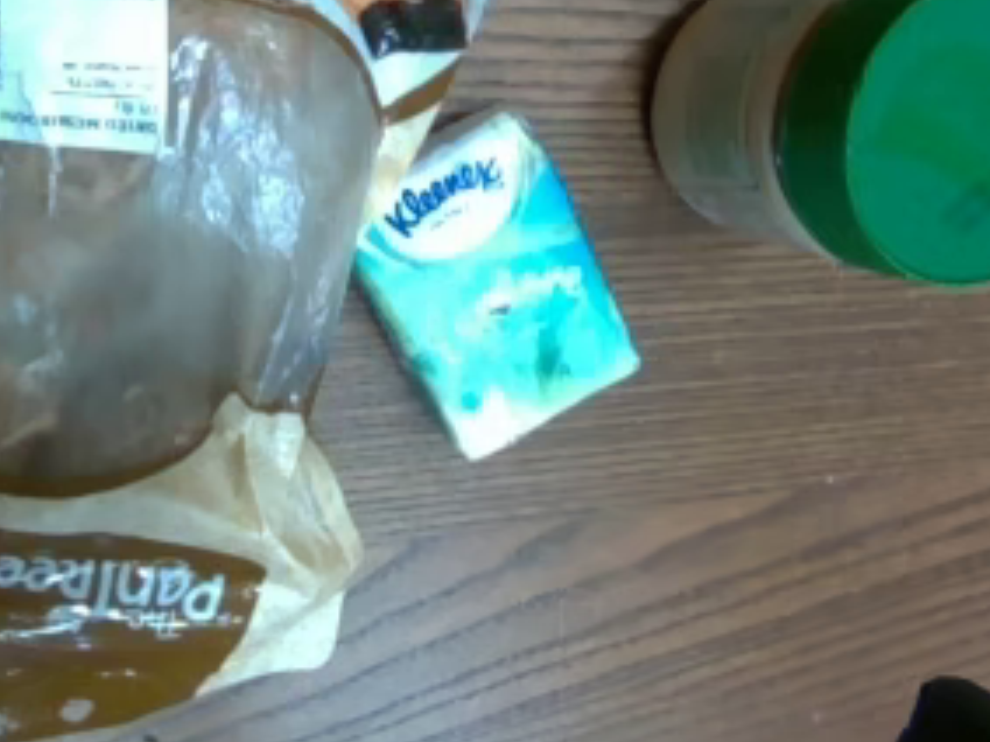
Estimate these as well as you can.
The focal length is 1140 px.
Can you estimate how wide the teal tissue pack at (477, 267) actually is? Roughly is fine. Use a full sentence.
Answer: The real-world width of the teal tissue pack at (477, 267) is close to 2 inches.
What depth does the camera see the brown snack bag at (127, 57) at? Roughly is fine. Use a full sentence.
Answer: Relative to the camera, the brown snack bag at (127, 57) sits at a depth of 9 inches.
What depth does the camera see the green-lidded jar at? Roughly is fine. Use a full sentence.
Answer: The green-lidded jar appears at a camera distance of 9 inches.
